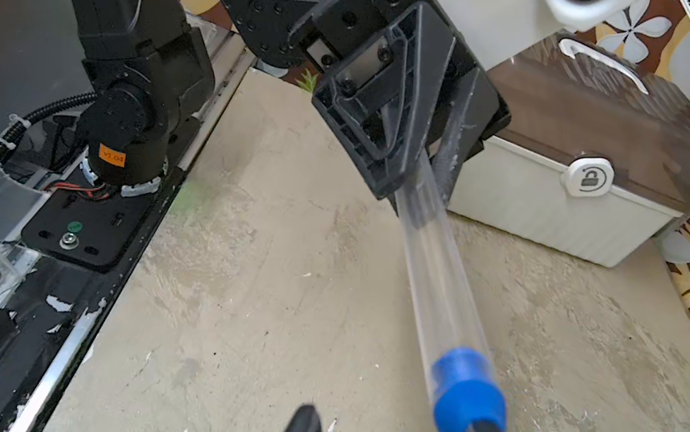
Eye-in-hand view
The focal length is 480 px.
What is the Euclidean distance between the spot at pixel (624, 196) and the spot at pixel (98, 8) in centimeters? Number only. 56.4
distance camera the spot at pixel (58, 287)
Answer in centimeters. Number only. 39.3
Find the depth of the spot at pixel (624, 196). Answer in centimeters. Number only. 54.7
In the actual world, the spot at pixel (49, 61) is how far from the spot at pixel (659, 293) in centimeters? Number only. 83.3
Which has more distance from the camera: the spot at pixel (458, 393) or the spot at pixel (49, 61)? spot at pixel (49, 61)
